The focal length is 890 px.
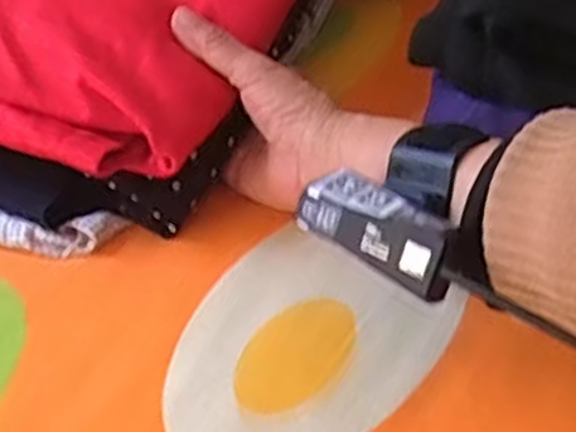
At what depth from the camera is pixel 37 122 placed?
1.487 ft

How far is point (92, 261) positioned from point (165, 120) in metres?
0.083

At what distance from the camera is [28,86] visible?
1.523 feet

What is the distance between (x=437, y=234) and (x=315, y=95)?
0.136m

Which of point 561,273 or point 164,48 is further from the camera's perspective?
point 164,48

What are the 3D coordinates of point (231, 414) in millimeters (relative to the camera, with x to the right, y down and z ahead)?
(-25, 88, 405)

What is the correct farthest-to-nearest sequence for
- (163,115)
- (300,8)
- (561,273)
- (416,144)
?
(300,8) > (163,115) > (416,144) > (561,273)

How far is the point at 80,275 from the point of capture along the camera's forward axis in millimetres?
459

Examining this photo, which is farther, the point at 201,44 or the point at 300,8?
the point at 300,8

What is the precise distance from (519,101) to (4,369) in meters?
0.294

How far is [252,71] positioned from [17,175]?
13.8 cm

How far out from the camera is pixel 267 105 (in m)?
0.467

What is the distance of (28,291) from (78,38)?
133 mm

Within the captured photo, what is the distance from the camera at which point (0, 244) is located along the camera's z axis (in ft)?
1.568

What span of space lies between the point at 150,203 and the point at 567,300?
0.740ft

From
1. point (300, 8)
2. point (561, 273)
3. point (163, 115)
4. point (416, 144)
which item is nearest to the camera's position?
point (561, 273)

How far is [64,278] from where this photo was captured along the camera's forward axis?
0.457 m

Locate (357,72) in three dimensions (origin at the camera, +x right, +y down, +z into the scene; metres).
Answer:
(0.048, -0.099, 0.605)

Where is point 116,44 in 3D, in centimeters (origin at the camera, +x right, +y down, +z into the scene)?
(-9.0, -9.0, 46.7)

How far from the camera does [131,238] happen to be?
47.6 cm

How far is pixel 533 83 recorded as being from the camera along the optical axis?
1.509 feet

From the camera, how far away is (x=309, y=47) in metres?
0.605

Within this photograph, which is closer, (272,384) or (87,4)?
(272,384)
